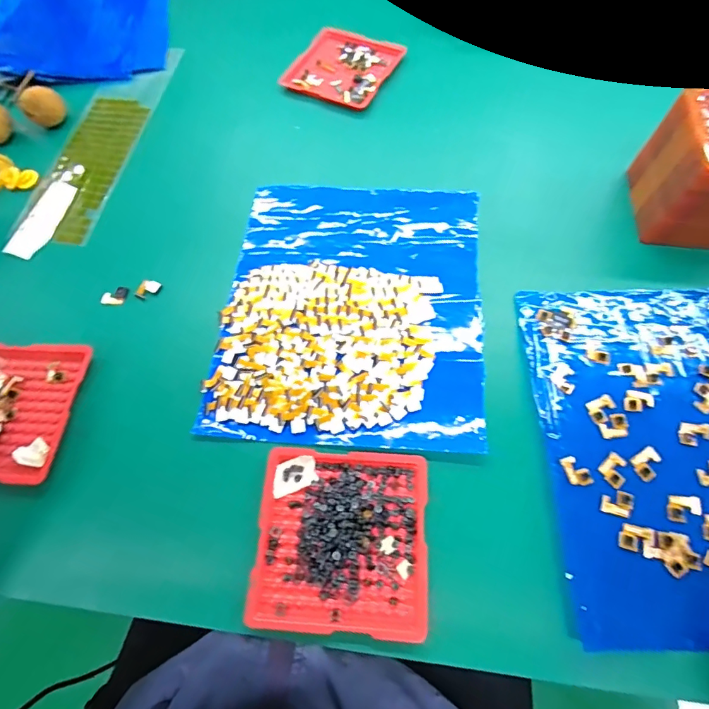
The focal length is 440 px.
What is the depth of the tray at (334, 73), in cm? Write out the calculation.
Endpoints: (279, 83), (406, 49)
True span ≈ 13.8 cm
Span in the image = √((406 − 279)² + (83 − 49)²) = 131 px
Distance from the camera = focal length × true span / span in the image = 440 × 13.8 / 131 = 46.4 cm
